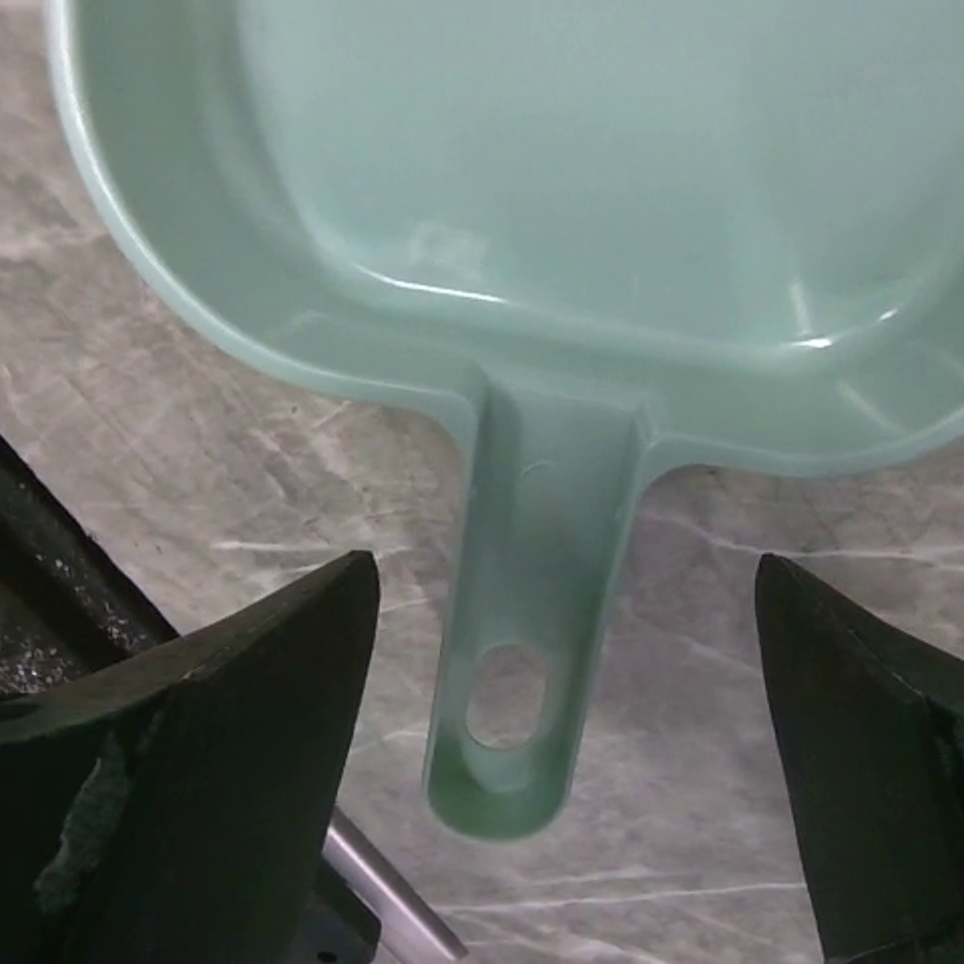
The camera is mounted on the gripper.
Projected onto the approach axis, the distance from the fingertips to the dustpan comes to 0.03 m.
To grasp the dustpan, the jaws have to slide right.
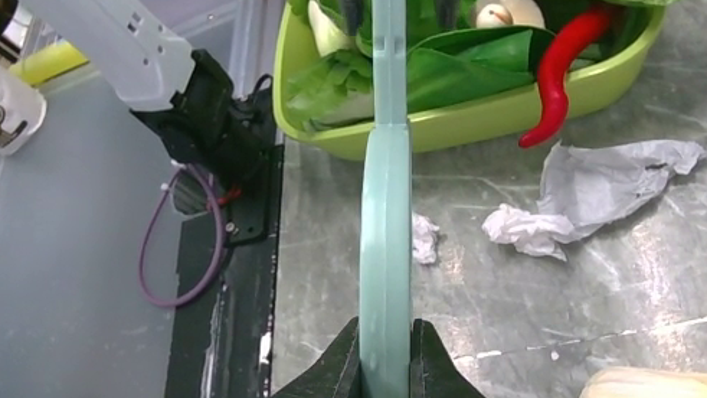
Projected onto the approach axis, the distance from the fingertips to the red chili located at 592,22 comes to 0.34 m.
To grasp the red chili located at 592,22, the jaws have to slide right.
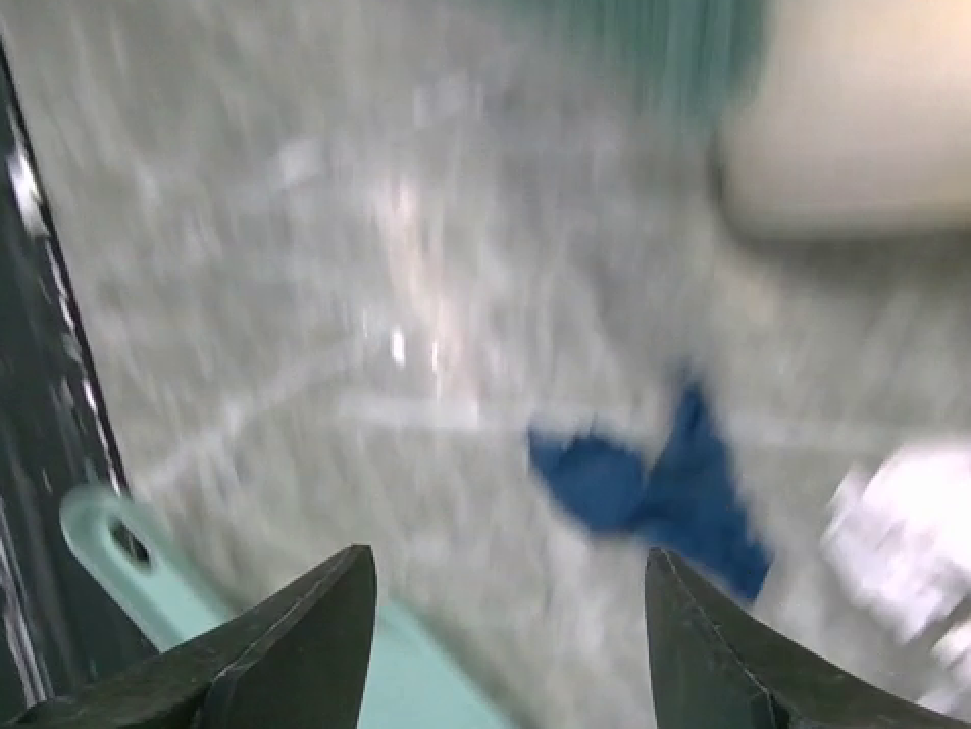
Projected onto the approach axis, the distance from the fingertips to the blue scrap comes to 0.09 m.
To grasp the blue scrap, the jaws have to slide right.
